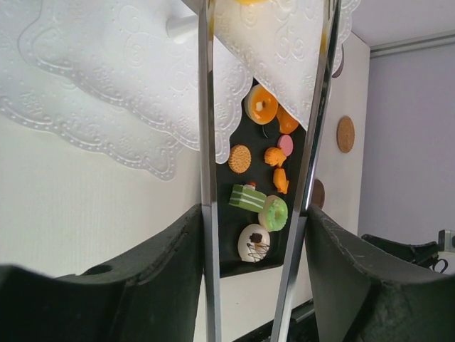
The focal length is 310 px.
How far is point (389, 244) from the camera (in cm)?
54.4
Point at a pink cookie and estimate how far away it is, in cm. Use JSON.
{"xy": [285, 142], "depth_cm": 62.3}
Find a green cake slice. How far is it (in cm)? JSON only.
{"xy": [247, 199], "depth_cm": 52.0}
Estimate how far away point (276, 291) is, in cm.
64.6
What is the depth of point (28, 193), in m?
0.31
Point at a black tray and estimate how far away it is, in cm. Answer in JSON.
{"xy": [235, 217], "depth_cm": 54.1}
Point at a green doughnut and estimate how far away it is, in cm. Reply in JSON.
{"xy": [273, 216], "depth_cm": 57.6}
